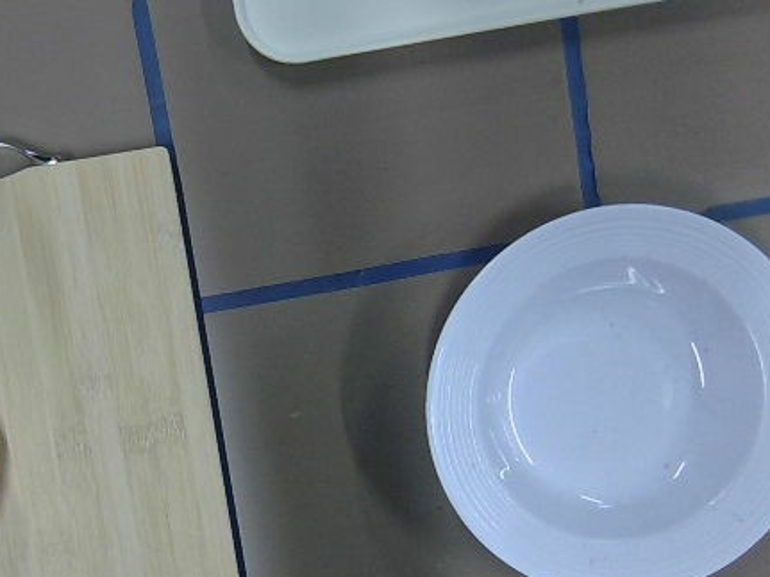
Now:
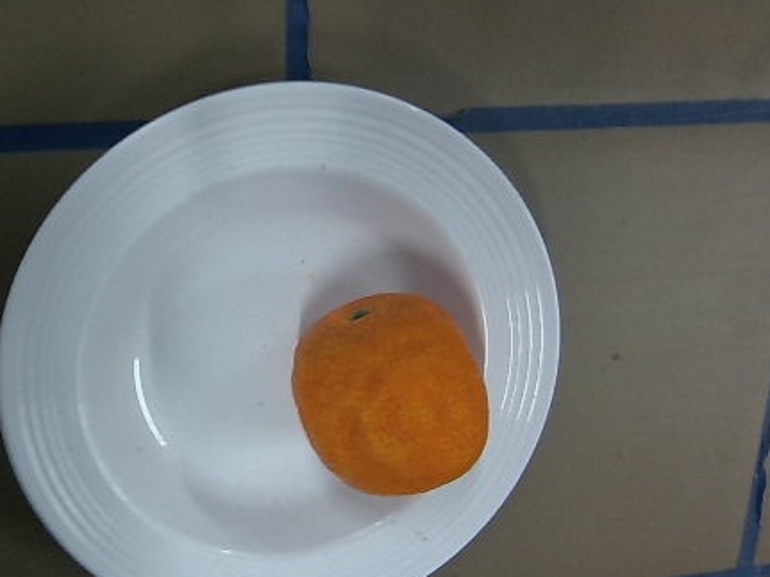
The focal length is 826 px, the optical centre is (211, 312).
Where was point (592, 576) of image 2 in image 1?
out of view
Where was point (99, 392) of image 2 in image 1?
[488, 426]
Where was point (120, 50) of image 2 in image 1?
[471, 203]
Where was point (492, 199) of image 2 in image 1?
[749, 263]
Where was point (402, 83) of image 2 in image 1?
[664, 195]
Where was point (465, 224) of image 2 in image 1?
[732, 282]
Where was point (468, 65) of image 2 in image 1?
[710, 176]
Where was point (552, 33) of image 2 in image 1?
[767, 146]
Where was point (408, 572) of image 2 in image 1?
[733, 548]
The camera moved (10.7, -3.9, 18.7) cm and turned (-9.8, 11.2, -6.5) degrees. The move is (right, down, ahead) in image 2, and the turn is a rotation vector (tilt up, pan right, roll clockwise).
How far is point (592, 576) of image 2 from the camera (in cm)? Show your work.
In image 1: out of view, so can't triangulate
Depth ≈ 43.5 cm
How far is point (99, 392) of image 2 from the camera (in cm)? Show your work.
In image 1: (488, 426)
Lens distortion: small
Without the rotation = (488, 426) rotated by (9.8, -11.2, 6.5) degrees = (309, 302)
Shift in x = 309 - 99 = 210 px
Pixels from centre = 309 - 211 = 98 px
Depth = (focal length · move right - pixels from centre · move ahead) / shift = (826 · 10.7 - 98 · 18.7) / 210 = (8838.2 - 1832.6) / 210 = 7005.6 / 210 = 33.4 cm
